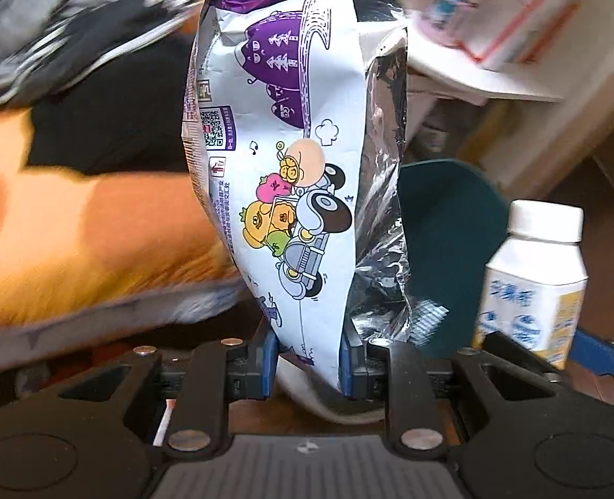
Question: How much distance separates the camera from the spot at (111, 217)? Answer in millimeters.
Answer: 346 mm

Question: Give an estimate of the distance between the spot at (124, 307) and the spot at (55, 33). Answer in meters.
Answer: 0.333 m

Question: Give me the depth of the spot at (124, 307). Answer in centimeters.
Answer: 40.3 cm

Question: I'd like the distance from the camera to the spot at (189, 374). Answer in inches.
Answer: 3.3 in

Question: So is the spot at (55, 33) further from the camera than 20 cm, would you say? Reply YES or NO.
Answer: YES

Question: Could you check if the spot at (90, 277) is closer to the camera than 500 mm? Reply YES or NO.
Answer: YES

